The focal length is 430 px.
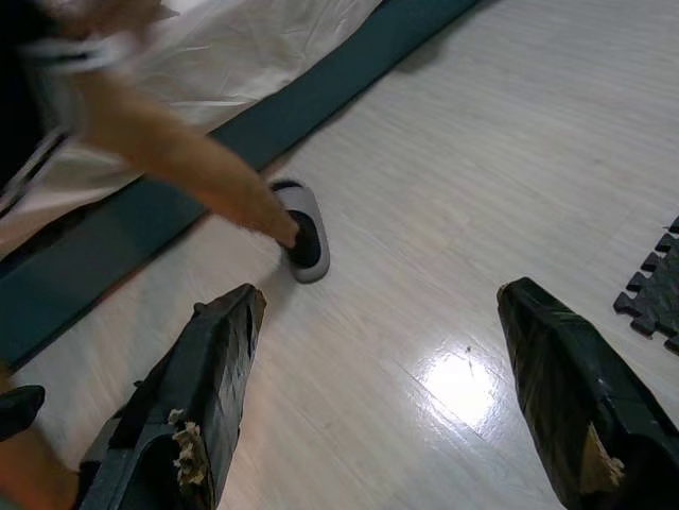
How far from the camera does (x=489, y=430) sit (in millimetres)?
666

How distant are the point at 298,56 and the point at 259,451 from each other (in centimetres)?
80.7

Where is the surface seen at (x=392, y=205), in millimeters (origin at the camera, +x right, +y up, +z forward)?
(115, 95, 953)

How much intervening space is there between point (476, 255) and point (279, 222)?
1.277 ft

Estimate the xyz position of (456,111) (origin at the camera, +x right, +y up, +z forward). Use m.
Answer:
(0.294, 0.347, 1.085)

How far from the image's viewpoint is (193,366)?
0.240 ft

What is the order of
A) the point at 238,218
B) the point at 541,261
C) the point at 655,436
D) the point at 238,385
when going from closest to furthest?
the point at 655,436 < the point at 238,385 < the point at 238,218 < the point at 541,261

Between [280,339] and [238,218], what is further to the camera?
[280,339]

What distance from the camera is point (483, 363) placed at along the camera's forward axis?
0.726 metres

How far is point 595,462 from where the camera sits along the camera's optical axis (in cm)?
6.6

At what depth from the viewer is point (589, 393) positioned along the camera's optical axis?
6.7cm

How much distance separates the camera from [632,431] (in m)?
0.061

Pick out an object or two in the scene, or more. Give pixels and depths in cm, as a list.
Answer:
- slipper (305,240): 82.8 cm

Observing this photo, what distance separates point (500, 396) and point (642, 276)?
33.4 cm

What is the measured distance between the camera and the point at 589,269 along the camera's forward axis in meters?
0.786

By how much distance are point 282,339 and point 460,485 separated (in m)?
0.387

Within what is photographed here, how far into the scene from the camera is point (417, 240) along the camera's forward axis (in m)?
0.887

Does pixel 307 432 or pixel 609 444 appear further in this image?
pixel 307 432
